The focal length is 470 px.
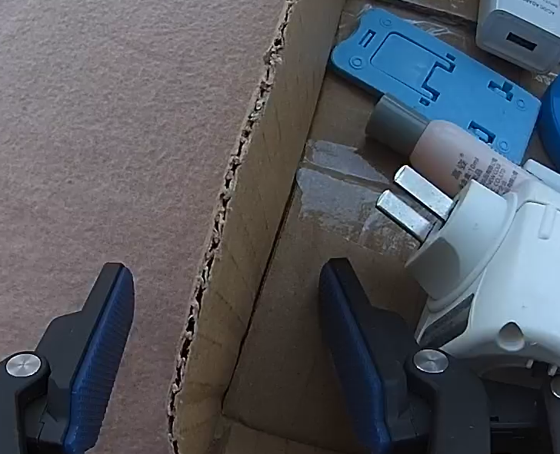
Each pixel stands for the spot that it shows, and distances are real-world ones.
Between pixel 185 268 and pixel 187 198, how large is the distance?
2.2 centimetres

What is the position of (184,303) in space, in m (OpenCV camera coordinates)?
(-0.027, 0.023, 0.134)

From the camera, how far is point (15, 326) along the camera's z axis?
127mm

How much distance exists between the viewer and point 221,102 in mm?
157

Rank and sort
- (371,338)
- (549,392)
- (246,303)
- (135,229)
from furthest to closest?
(135,229)
(246,303)
(371,338)
(549,392)

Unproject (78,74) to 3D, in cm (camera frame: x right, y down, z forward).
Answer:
(-7.4, -5.5, 15.6)

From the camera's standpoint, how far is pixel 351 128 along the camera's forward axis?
154mm

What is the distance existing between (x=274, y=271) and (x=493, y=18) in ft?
0.386

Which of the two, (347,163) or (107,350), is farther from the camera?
(347,163)

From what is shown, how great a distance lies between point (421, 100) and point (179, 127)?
82 millimetres

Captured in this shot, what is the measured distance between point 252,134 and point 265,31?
0.102m

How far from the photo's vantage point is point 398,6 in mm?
173

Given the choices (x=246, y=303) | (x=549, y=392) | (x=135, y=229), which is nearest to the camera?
(x=549, y=392)

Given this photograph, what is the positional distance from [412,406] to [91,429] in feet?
0.190

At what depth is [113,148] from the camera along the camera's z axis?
0.485ft

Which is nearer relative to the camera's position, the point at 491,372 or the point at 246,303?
the point at 491,372

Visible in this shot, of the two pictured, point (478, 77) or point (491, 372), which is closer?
point (491, 372)

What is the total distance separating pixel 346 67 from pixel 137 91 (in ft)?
0.242

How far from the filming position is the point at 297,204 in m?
0.142

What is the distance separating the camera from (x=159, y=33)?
0.164 meters

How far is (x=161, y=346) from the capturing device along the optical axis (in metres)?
0.130

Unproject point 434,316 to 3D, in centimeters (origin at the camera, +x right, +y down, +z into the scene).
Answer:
(3.5, 2.1, 10.2)

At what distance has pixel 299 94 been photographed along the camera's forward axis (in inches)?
4.60
